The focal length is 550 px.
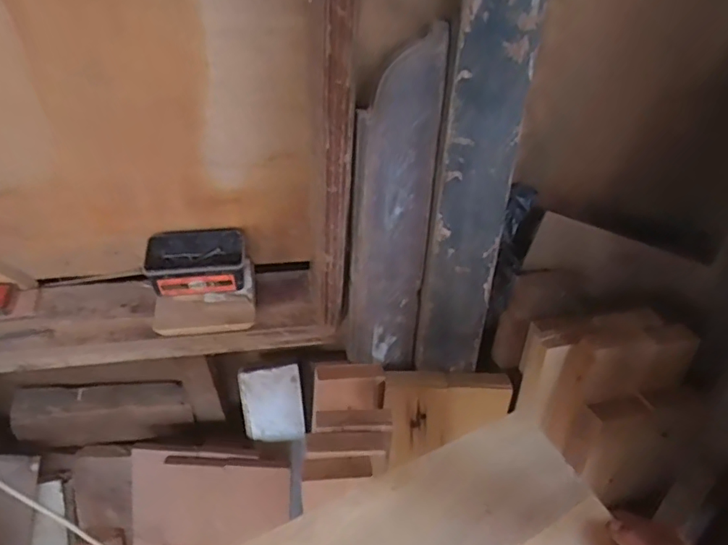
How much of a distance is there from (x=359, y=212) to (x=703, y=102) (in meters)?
0.411

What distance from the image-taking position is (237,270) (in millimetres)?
792

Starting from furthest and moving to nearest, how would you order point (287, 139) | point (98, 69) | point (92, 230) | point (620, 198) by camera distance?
point (620, 198) → point (92, 230) → point (287, 139) → point (98, 69)

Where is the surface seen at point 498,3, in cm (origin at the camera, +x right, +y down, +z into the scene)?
(14.0, -28.0, 57.7)

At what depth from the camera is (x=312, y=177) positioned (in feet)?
2.571

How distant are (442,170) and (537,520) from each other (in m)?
0.405

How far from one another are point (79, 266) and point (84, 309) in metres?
0.076

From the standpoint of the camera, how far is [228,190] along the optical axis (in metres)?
0.792

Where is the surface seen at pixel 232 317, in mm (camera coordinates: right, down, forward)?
(-196, 67, 825)

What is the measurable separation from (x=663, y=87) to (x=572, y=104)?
8.91 inches

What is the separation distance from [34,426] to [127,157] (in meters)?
0.556

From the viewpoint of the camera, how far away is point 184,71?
2.142 ft

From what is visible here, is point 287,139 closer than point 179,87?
No

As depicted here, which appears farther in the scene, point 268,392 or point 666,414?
point 268,392

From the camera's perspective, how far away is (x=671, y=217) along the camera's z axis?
3.142 ft

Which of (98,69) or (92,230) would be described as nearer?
(98,69)

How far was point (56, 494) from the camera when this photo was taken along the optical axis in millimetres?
1060

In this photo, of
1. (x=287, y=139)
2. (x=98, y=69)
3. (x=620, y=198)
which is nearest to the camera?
(x=98, y=69)

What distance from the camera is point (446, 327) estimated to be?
2.747ft

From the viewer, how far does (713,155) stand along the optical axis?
716 mm

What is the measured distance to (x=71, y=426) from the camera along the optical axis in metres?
1.005

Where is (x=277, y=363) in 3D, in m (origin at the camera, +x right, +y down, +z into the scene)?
(-0.166, 0.175, 1.059)

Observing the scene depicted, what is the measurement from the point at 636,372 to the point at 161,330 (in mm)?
690
